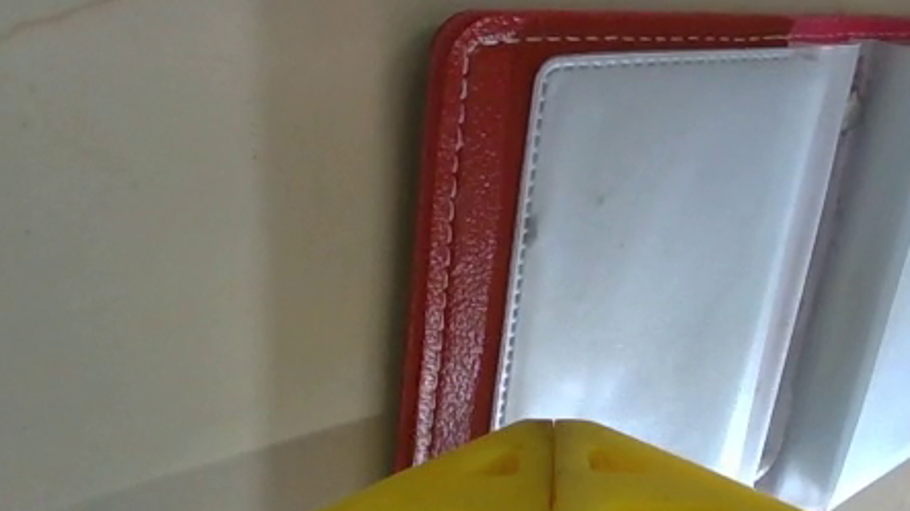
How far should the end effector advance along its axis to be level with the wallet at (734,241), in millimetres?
around 37 mm

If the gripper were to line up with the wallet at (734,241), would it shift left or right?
right

